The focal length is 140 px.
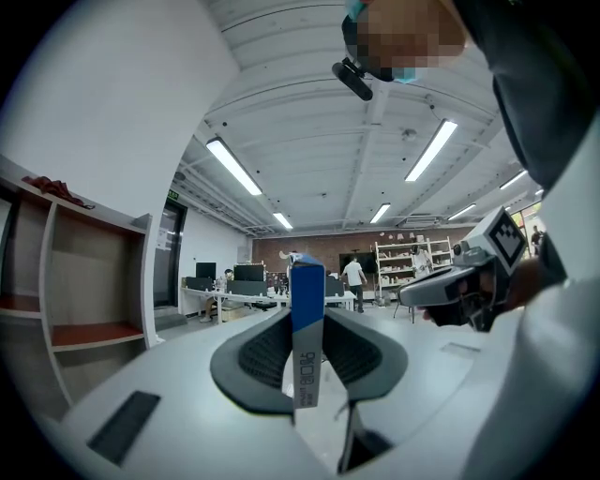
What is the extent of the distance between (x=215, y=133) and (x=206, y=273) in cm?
263.9

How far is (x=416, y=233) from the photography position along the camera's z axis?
454.5cm

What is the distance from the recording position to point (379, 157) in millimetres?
2059

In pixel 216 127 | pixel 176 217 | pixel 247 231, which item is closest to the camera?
pixel 216 127

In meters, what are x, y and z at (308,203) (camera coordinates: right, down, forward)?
(0.156, -0.939, 3.662)

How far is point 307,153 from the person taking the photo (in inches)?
79.67

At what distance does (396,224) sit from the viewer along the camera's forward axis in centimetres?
470.8

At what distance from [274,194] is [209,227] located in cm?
233.9

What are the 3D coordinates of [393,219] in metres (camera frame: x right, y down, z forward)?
(3.198, -0.701, 4.527)

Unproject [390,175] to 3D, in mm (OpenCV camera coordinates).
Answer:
(1764, -1291, 2467)

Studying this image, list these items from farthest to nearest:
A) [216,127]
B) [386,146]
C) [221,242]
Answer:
[221,242] > [386,146] > [216,127]

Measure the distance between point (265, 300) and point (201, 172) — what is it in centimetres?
260.9

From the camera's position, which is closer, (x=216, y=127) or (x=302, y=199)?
(x=216, y=127)

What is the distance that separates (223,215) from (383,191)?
4.449m

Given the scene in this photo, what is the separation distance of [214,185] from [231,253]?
2.891 metres

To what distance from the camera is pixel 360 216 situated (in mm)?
4425

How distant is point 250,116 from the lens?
4.469ft

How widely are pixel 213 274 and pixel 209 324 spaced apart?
3.742 feet

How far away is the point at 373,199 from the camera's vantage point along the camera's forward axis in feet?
11.098

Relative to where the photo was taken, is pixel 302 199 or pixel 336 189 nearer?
pixel 336 189

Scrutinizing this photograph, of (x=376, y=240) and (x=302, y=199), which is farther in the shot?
(x=376, y=240)

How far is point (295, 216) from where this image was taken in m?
4.421

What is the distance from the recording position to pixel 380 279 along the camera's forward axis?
412.1 centimetres
